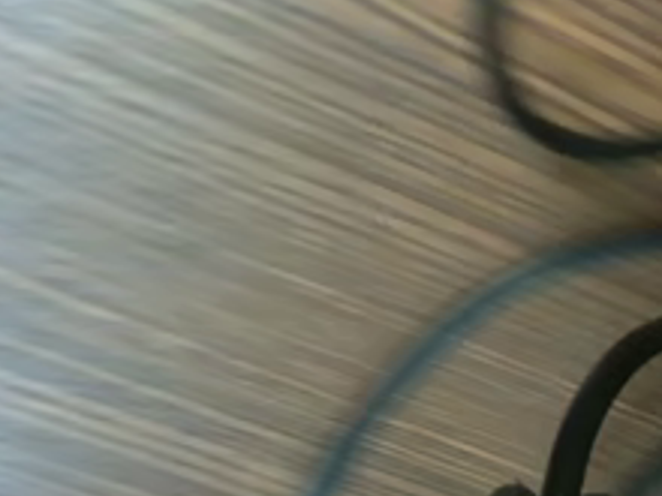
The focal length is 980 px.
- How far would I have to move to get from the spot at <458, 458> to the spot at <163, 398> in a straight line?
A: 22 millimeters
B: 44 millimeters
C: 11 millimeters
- B: 44 millimeters
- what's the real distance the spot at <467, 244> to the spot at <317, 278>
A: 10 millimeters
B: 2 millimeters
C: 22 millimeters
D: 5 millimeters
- C: 22 millimeters
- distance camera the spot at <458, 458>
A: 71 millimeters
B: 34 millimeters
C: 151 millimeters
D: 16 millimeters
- C: 151 millimeters
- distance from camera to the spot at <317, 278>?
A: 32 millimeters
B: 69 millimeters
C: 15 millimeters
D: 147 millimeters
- D: 147 millimeters
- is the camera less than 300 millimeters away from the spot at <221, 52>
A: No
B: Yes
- B: Yes
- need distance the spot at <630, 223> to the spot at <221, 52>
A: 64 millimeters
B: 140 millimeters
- A: 64 millimeters
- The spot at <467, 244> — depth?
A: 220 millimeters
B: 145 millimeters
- B: 145 millimeters
